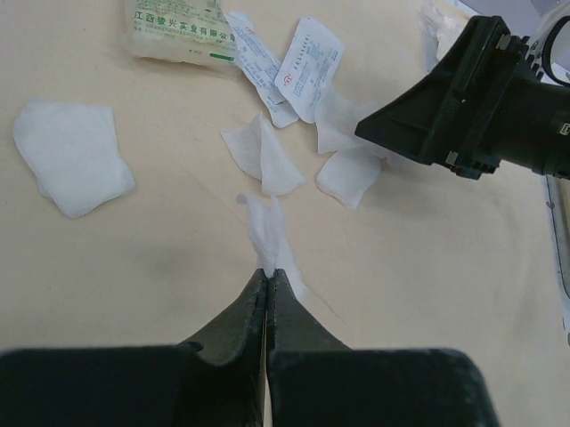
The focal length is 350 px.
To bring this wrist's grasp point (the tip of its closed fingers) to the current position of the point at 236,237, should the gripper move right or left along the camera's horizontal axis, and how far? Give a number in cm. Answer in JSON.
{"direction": "left", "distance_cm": 3.4}

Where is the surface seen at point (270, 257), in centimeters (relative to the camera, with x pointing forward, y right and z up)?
(14.9, -0.9, -1.8)

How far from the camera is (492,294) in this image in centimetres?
38.2

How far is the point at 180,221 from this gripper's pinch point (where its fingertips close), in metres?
0.128

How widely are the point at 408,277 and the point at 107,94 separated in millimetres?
299

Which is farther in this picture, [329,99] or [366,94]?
[366,94]

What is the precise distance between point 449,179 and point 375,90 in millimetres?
130

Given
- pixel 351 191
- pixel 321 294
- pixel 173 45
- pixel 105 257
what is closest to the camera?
pixel 105 257

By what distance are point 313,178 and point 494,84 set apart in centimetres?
15.2

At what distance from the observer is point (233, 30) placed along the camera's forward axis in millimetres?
301

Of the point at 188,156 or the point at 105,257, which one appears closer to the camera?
the point at 105,257

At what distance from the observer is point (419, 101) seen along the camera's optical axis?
263 mm

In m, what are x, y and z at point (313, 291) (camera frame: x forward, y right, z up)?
(0.287, 0.018, -0.062)

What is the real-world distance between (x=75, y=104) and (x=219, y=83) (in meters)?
0.109

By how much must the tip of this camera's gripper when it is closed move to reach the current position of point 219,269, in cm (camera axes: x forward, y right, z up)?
(10.8, -4.4, -1.5)

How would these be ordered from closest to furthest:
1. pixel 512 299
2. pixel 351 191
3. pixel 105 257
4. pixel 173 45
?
pixel 105 257
pixel 173 45
pixel 351 191
pixel 512 299

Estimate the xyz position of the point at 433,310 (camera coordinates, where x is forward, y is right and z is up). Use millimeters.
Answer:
(340, 140, -92)

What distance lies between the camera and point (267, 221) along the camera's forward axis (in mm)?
153

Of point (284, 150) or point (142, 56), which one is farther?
point (284, 150)

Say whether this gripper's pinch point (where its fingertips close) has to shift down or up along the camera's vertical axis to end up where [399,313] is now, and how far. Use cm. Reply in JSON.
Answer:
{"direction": "down", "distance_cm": 6.6}

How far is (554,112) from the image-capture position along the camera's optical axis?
216mm

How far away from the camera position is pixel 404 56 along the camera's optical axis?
40.0cm

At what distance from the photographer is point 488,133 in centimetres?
24.4

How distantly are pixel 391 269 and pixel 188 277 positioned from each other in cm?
18.6

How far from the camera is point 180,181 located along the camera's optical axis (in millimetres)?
258

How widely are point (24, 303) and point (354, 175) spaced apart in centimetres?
26.4

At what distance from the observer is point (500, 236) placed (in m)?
0.410
